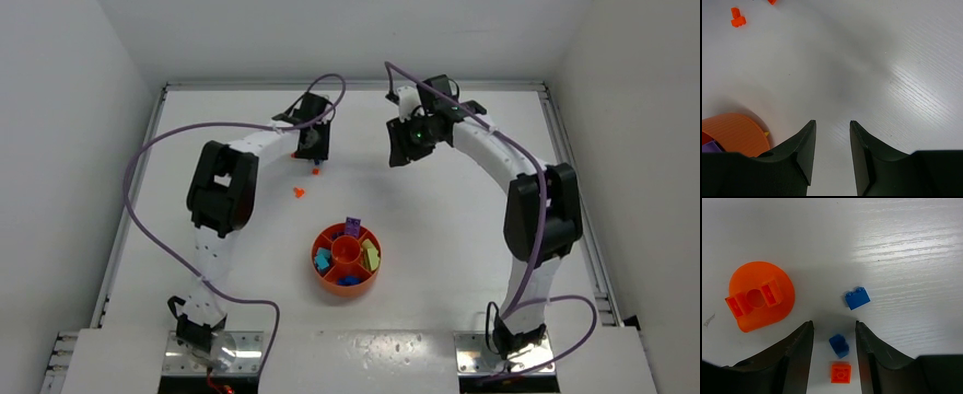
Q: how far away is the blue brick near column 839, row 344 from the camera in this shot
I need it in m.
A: 0.147 metres
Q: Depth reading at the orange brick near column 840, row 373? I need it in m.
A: 0.160 metres
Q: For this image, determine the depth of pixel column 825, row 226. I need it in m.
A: 0.134 metres
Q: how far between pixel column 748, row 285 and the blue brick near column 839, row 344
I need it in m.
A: 0.078 metres
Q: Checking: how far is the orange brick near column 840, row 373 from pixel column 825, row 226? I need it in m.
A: 0.114 metres
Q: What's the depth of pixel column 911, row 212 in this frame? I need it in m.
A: 0.130 metres
